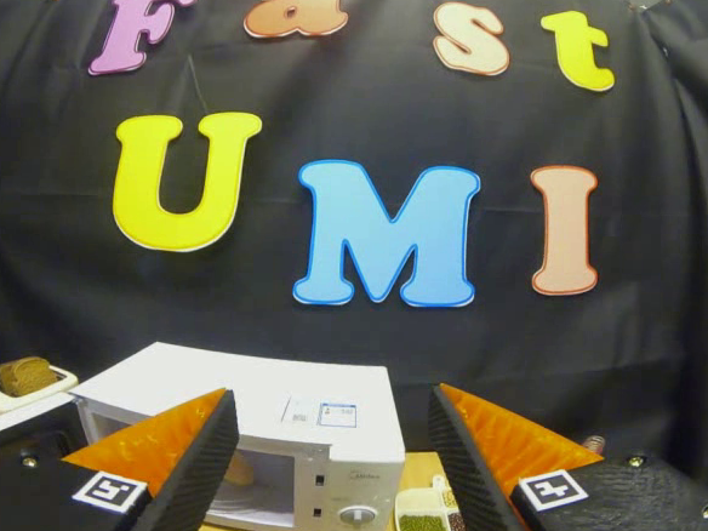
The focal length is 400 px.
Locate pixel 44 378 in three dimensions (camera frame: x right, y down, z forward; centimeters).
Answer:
(-49.7, 22.8, 45.6)

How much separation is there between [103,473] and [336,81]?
0.769m

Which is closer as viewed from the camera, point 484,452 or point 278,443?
point 484,452

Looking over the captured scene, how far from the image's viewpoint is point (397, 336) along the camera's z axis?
69.6cm

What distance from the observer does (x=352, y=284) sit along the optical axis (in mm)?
691

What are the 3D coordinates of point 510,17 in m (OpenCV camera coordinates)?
(0.390, -0.654, 0.685)

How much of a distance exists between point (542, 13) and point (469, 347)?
91.2cm

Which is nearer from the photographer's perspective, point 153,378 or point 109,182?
point 153,378

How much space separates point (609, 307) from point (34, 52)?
5.345 feet

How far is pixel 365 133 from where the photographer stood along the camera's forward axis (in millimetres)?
683

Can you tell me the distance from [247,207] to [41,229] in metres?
0.501

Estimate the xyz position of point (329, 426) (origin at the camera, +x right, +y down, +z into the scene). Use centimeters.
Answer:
(-2.6, 20.8, 40.5)

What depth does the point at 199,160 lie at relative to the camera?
672 mm

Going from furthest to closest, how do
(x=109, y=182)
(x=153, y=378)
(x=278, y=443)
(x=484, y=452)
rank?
(x=109, y=182) > (x=153, y=378) > (x=278, y=443) > (x=484, y=452)

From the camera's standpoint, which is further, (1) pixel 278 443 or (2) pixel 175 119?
(2) pixel 175 119

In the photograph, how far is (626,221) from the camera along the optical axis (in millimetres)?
687

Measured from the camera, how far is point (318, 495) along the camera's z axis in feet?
1.241

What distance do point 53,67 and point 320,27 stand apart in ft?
2.334

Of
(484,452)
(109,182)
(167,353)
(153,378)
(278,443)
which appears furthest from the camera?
(109,182)

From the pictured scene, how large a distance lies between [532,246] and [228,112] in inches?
26.11

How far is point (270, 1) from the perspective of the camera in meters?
0.670

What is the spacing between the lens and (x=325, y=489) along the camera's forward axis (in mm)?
359

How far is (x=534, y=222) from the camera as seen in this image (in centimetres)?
69.1
